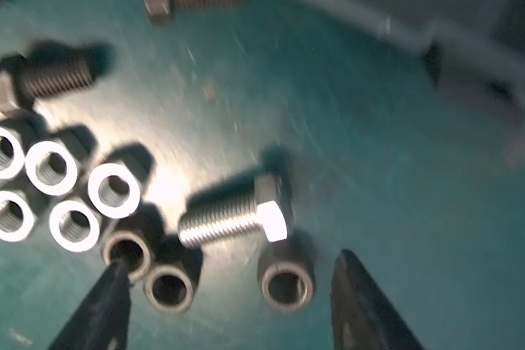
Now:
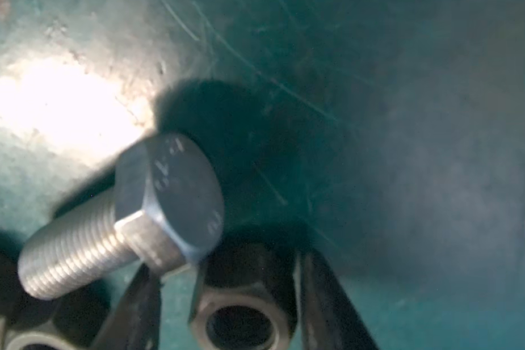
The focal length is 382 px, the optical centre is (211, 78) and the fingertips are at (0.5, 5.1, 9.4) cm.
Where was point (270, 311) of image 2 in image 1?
[306, 279]
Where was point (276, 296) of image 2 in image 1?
[308, 271]
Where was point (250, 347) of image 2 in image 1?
[288, 300]
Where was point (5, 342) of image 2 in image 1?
[151, 270]
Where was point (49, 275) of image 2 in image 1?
[199, 232]
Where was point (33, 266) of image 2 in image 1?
[191, 225]
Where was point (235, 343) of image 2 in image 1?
[279, 296]
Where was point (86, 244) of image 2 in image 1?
[226, 218]
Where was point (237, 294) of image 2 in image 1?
[292, 266]
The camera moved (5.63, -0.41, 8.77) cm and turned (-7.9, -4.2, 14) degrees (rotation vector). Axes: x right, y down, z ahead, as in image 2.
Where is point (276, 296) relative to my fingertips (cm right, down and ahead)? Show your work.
In image 1: (308, 271)
Lens distortion: small
Corrected for the turn = (308, 271) rotated by (7.9, 4.2, -14) degrees = (369, 182)
Disparity in y = 182 - 296 = -114 px
Pixels from centre = 182 - 78 = 104 px
Depth = (focal length · move down - pixels from centre · move ahead) / disparity = (382 · (-0.41) - 104 · 8.77) / (-114) = (-156.62 - 912.08) / (-114) = -1068.7 / (-114) = 9.4 cm
Right of the camera ≈ 1.6 cm
Down from the camera ≈ 5.0 cm
Offset = (right, down, depth) - fingertips = (1.6, 5.0, 9.4) - (0.5, 5.1, 9.4) = (1.1, -0.1, 0.0) cm
Between the fingers? yes
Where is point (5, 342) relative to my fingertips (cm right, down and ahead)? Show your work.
In image 1: (151, 270)
Lens distortion: small
Corrected for the turn = (151, 270) rotated by (7.9, 4.2, -14) degrees = (221, 212)
Disparity in x = 221 - 5 = 216 px
Pixels from centre = 221 - 211 = 10 px
Depth = (focal length · move right - pixels from centre · move ahead) / disparity = (382 · 5.63 - 10 · 8.77) / 216 = (2150.66 - 87.7) / 216 = 2062.96 / 216 = 9.6 cm
Right of the camera ≈ -5.2 cm
Down from the camera ≈ 6.2 cm
Offset = (right, down, depth) - fingertips = (-5.2, 6.2, 9.6) - (0.5, 5.1, 9.4) = (-5.7, 1.1, 0.2) cm
Between the fingers? no
